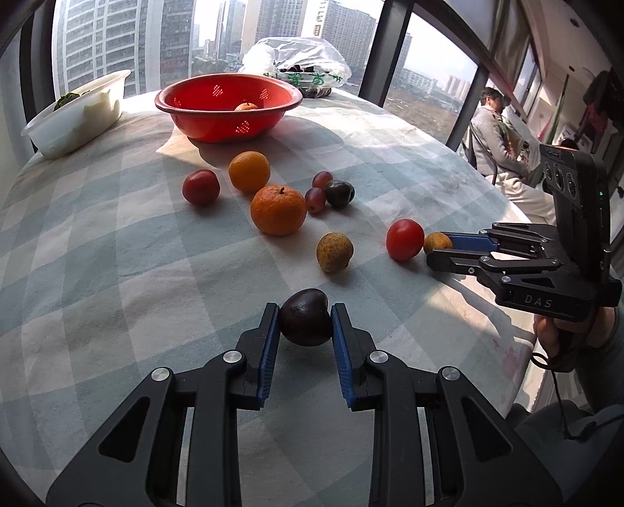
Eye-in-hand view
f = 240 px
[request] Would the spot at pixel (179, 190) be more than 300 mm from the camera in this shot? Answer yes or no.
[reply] no
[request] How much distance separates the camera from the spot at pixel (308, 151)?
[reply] 275 mm
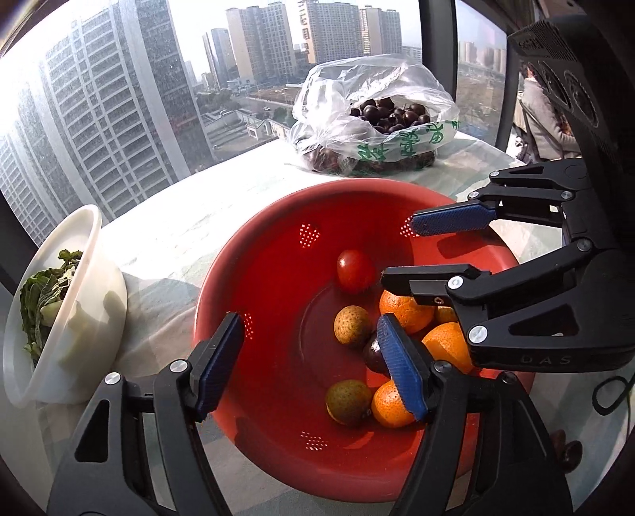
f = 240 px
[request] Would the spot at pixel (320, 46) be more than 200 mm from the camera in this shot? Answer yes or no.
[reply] yes
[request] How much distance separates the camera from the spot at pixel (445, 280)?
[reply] 101 mm
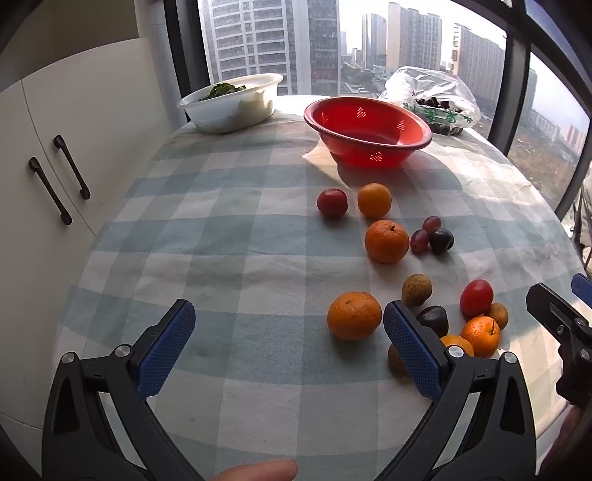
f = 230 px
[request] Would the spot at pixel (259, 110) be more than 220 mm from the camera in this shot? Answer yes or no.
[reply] yes
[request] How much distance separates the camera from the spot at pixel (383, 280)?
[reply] 182 mm
